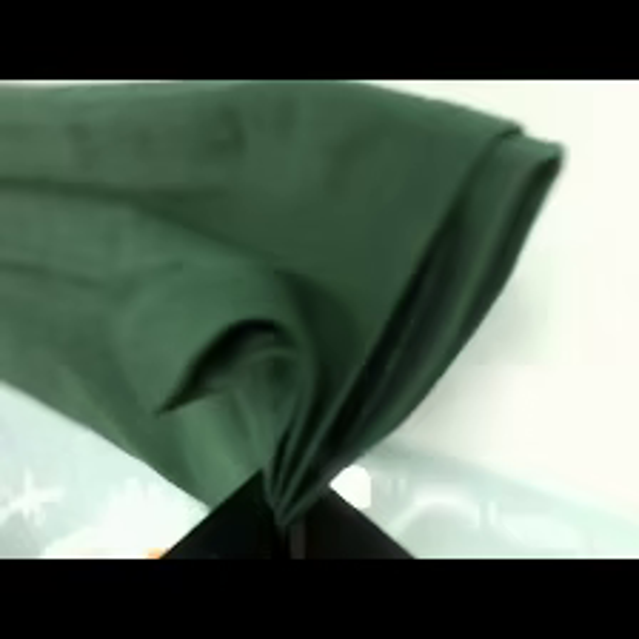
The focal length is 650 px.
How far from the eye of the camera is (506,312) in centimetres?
20.6

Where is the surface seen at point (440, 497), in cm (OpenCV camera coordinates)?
(6.2, 5.4, 24.9)

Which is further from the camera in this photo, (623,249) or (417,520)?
(417,520)

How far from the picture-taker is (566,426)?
207mm

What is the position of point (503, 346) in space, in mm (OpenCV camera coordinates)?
(73, -3, 211)

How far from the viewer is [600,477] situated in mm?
207

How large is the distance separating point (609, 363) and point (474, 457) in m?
0.060

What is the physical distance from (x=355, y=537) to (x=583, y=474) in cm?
10.7

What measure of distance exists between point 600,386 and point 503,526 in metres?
0.067

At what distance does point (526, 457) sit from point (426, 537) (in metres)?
0.060

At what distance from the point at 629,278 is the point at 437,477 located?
0.332 feet

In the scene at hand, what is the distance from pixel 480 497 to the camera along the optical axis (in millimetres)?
238

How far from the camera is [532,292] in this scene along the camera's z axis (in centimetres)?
19.9

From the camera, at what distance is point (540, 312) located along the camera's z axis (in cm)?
19.9

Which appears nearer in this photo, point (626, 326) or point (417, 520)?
point (626, 326)

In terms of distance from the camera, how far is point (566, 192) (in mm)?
183

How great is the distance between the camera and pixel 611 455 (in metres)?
0.202

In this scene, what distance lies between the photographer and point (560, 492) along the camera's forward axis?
0.217 metres

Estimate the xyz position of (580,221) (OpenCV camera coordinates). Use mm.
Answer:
(85, -37, 183)

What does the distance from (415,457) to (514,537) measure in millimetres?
44
